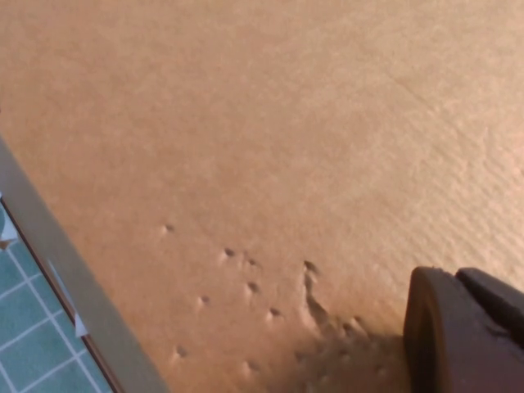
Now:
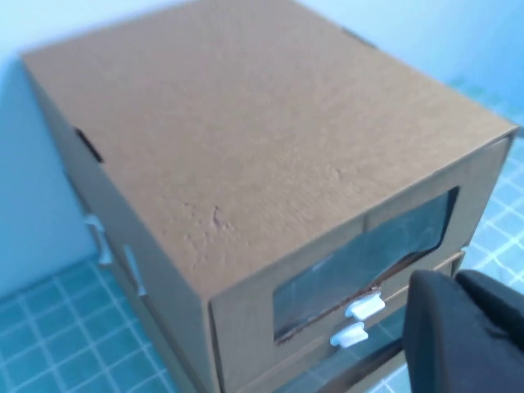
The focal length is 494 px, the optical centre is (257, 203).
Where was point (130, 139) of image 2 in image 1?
[51, 39]
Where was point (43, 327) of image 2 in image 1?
out of view
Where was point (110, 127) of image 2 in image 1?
[1, 3]
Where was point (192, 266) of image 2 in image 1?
out of view
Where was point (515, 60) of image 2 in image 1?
out of view
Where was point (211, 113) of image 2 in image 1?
out of view
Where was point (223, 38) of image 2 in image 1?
out of view
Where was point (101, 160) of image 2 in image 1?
out of view
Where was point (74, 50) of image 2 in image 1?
out of view
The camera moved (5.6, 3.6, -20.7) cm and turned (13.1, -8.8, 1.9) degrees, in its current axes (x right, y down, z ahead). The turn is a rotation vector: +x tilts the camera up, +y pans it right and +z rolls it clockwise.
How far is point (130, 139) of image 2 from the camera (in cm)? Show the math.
Same point in image 1: (51, 39)
Lens distortion: small
With the camera's turn undone = (51, 39) rotated by (-13.1, 8.8, -1.9) degrees = (140, 167)
Disparity in y = 167 - 139 = 28 px
Pixels from centre = 167 - 203 = -36 px
Depth = (focal length * move down - pixels from centre * move ahead) / disparity = (494 * 3.6 - (-36) * (-20.7)) / 28 = (1778.4 - 745.2) / 28 = 1033.2 / 28 = 36.9 cm
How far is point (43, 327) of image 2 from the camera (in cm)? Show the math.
Same point in image 1: out of view, so can't triangulate
Depth ~ 57.7 cm
